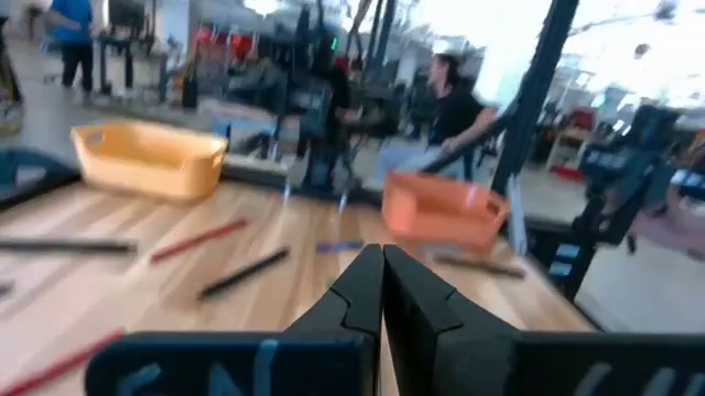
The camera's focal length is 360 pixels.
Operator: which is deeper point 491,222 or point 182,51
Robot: point 182,51
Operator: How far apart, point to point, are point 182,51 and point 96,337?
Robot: roughly 465.6 centimetres
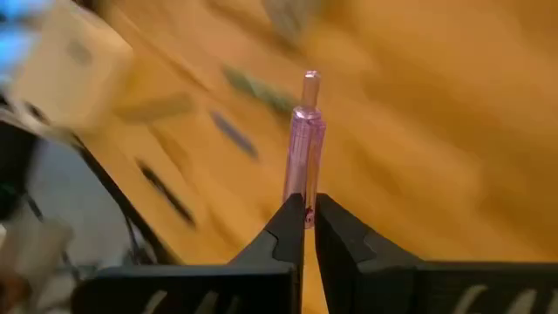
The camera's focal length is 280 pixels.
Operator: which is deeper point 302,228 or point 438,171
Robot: point 438,171
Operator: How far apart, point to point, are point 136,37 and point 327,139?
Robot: roughly 37.2 centimetres
